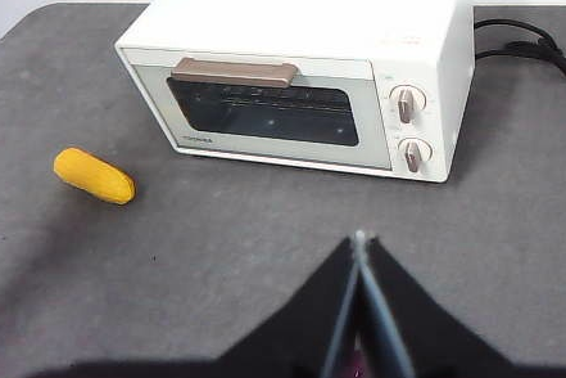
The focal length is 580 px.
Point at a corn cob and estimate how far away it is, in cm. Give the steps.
Location: (94, 175)
Edge pixels: (87, 194), (102, 161)
Apparent span = sqrt((102 - 87)^2 + (194 - 161)^2) = 36 px
Real span: about 4.4 cm
Distance = focal length * real span / apparent span = 580 * 4.4 / 36 = 70.9 cm
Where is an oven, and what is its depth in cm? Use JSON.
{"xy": [308, 64], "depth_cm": 57.8}
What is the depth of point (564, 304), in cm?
56.6
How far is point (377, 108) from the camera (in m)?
0.598
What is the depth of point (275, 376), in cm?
5.6
